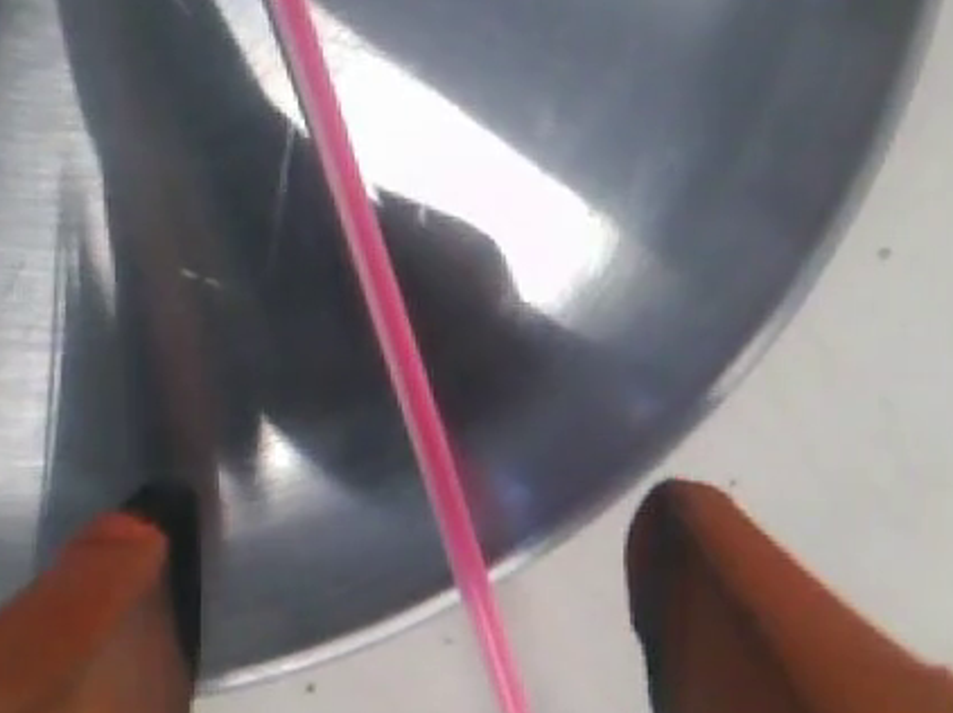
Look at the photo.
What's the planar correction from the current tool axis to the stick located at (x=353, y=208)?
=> Left 12 millimetres, then up 22 millimetres
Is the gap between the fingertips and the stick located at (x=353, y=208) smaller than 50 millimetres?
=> No
